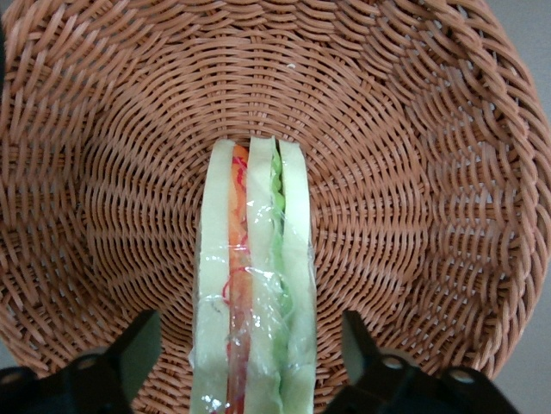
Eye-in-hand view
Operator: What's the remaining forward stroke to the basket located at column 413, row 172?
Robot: 38 millimeters
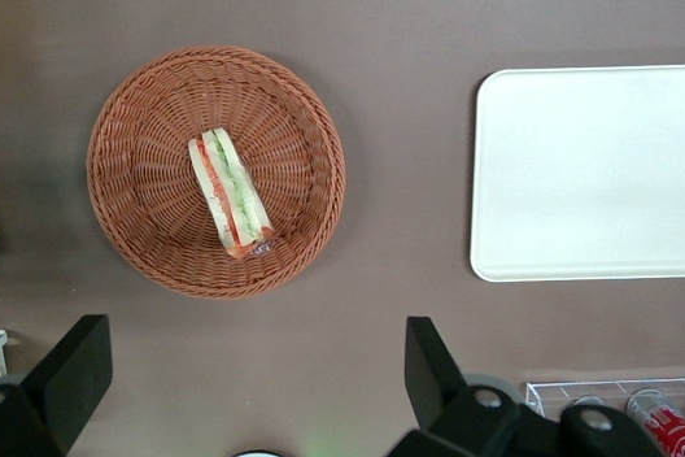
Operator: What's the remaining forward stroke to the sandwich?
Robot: 372 millimeters
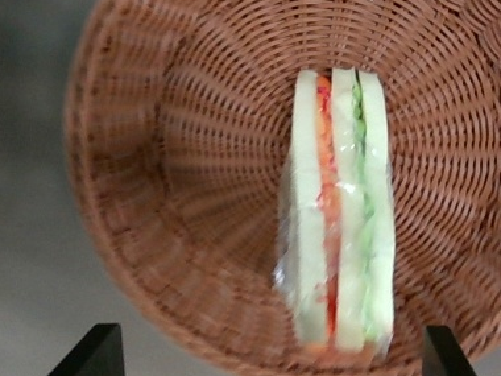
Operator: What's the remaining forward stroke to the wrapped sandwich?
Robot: 92 millimeters
